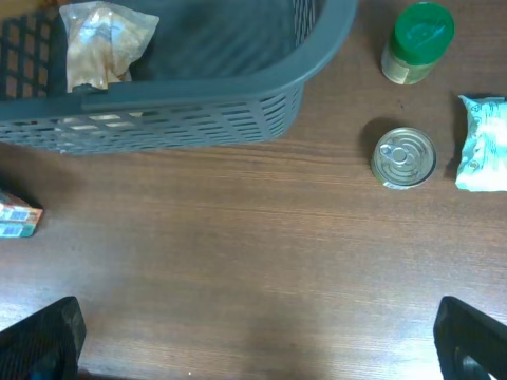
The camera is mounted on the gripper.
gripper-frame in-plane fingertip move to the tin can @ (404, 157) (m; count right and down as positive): 0.177, 0.071
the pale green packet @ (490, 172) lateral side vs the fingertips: right
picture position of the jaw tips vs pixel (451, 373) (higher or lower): higher
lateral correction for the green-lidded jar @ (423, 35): right
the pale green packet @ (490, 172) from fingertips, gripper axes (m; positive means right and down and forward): 0.278, 0.083, 0.316
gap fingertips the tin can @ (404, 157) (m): 0.386
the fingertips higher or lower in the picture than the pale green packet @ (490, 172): lower
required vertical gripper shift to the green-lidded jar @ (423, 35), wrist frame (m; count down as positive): -0.070
